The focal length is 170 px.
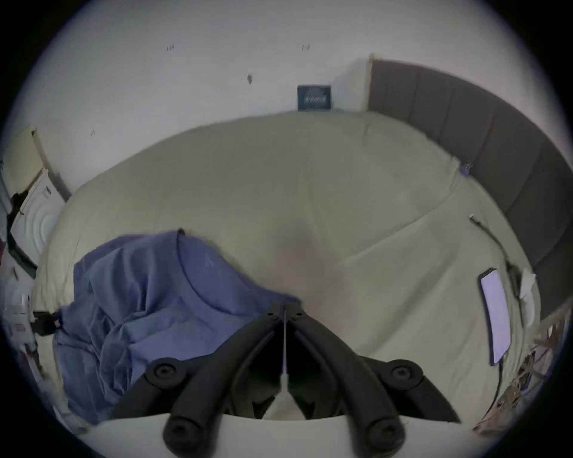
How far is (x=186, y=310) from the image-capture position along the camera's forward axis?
0.150 meters

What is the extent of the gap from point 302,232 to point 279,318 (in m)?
0.135

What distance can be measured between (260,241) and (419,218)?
238mm

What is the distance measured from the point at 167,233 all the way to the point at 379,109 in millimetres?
877

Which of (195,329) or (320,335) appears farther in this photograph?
(195,329)

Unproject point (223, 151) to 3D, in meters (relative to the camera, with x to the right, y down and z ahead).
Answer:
(-0.160, -0.199, 0.385)

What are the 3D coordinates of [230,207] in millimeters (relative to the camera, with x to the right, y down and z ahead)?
(-85, -33, 248)

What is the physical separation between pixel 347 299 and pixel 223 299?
0.411 ft

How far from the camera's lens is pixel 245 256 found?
0.642ft

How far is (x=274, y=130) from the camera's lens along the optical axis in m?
0.451

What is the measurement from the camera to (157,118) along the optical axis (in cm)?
55.4

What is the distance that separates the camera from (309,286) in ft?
0.557

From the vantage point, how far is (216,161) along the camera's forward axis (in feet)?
1.154

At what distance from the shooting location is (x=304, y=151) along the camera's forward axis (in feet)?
1.115

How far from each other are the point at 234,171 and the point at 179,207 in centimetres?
12.5

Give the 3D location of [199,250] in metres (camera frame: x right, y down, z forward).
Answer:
(-0.104, 0.026, 0.184)

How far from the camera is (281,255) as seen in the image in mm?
193

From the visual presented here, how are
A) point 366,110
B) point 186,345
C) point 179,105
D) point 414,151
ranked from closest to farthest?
point 186,345 → point 414,151 → point 179,105 → point 366,110

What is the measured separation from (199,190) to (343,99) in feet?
2.849

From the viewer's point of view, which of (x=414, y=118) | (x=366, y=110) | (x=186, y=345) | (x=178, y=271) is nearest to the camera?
(x=186, y=345)

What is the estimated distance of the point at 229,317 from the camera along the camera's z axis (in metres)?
0.141

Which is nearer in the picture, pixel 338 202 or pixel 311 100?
pixel 338 202

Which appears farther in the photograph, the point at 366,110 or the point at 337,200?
the point at 366,110
